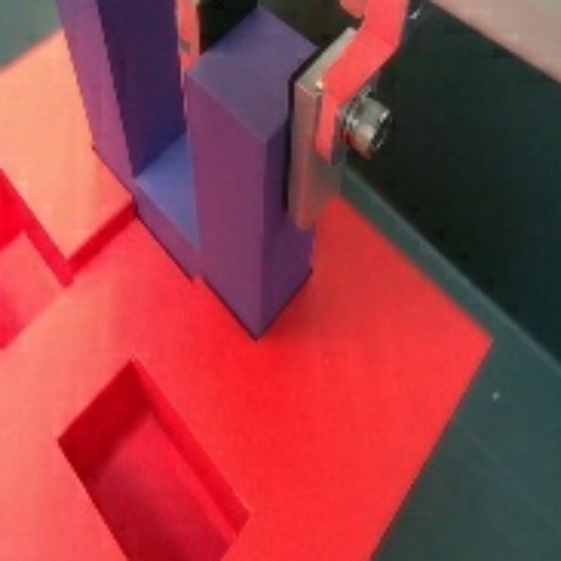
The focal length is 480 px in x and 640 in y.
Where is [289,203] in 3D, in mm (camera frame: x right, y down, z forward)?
(3, -17, 145)

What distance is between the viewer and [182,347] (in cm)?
17.4

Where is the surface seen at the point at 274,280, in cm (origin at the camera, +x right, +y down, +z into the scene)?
(-0.2, 0.0, 17.0)

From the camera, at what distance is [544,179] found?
0.736ft

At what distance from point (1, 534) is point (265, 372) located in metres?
0.093

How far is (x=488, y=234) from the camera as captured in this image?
0.814 ft

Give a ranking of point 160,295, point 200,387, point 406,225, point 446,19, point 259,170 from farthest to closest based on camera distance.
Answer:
point 406,225 > point 446,19 > point 160,295 > point 200,387 > point 259,170

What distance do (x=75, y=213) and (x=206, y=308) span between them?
6.6 cm

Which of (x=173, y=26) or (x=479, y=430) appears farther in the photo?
(x=479, y=430)

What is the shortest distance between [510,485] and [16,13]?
37.4 cm

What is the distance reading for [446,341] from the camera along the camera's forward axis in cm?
18.5

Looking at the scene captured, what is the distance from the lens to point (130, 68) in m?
0.174

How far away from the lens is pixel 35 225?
201 mm

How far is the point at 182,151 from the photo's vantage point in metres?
0.211

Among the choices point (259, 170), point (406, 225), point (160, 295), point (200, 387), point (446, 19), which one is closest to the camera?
point (259, 170)

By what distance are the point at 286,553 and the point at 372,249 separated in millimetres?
95

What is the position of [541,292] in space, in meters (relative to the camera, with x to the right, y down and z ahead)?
(0.126, 0.004, 0.242)

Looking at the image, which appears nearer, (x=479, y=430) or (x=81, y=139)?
(x=81, y=139)

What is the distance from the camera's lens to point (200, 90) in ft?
0.426

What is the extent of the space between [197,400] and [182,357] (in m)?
0.014

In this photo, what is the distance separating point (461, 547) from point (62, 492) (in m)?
0.160

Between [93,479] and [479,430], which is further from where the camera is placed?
[479,430]

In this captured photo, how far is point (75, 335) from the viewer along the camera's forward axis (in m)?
0.181
